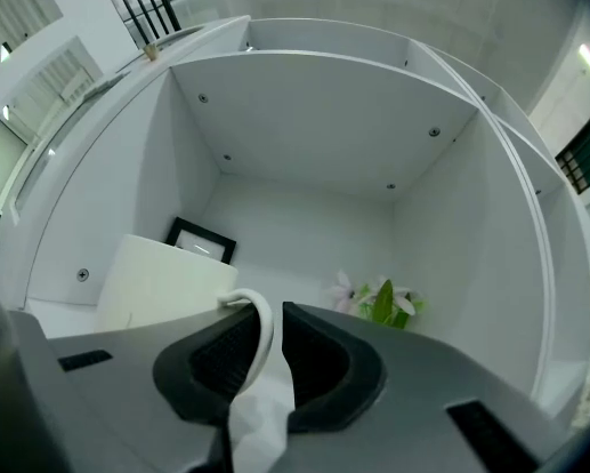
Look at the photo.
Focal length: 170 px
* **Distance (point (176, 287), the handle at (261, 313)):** 5 cm.
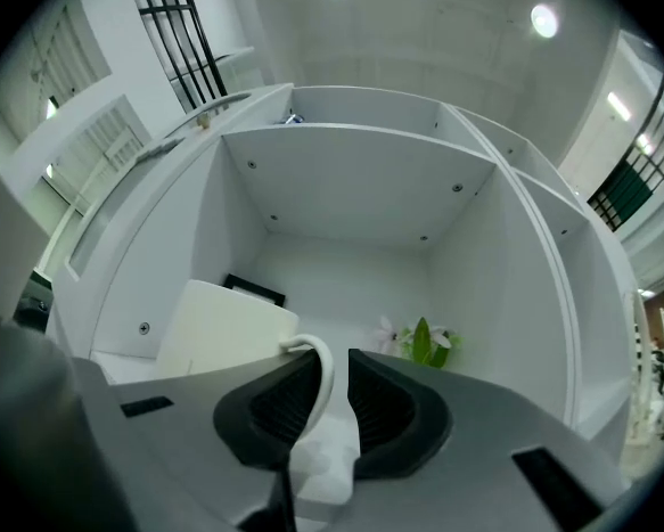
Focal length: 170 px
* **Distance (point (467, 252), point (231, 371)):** 31 cm.
